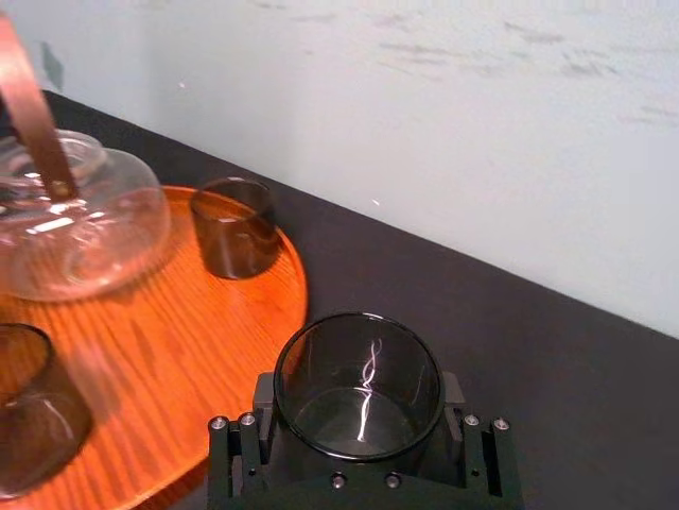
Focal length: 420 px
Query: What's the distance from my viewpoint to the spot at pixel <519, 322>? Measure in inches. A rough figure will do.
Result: Its depth is about 12 inches.
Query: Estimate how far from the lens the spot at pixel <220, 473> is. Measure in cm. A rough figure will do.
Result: 14 centimetres.
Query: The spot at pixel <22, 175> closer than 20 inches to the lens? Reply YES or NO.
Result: YES
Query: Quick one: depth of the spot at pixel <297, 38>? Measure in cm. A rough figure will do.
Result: It's about 39 centimetres away.
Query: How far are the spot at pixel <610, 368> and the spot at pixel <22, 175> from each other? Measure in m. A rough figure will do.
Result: Roughly 0.42 metres in a straight line.
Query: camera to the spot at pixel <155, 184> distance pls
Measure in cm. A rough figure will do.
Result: Estimated at 34 centimetres.
